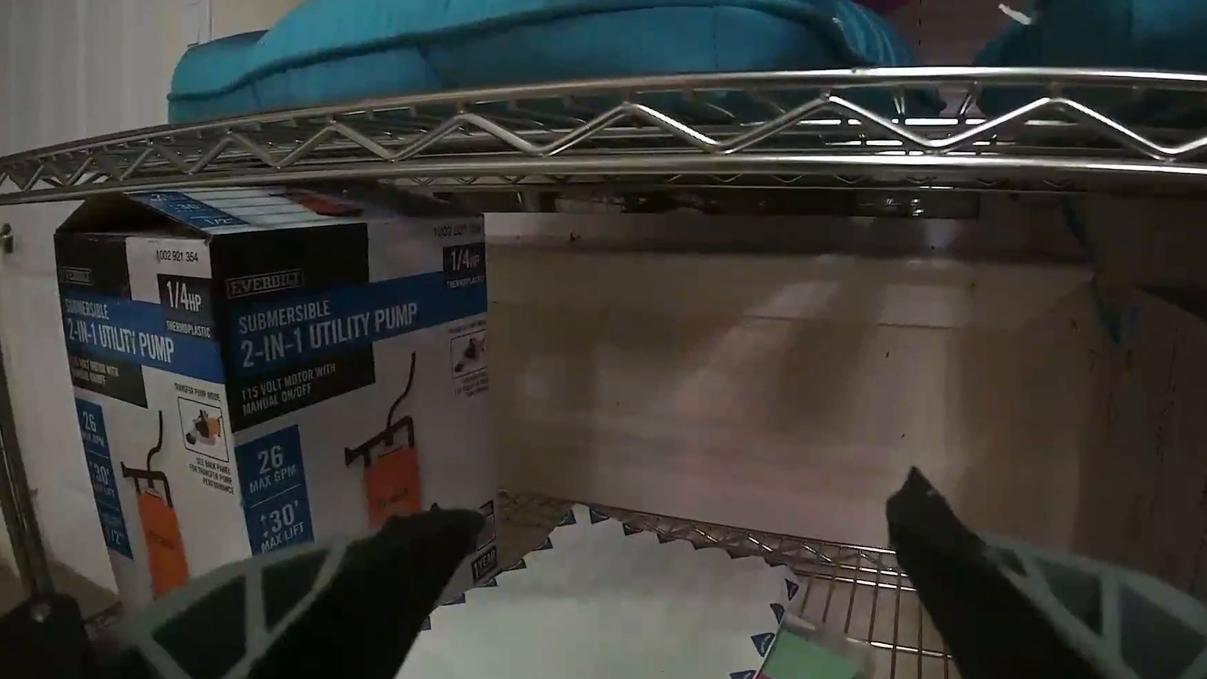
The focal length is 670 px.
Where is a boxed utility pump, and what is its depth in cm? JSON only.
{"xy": [276, 348], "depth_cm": 37.8}
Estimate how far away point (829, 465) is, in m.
0.736
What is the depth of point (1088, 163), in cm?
16.2
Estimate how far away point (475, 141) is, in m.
0.228
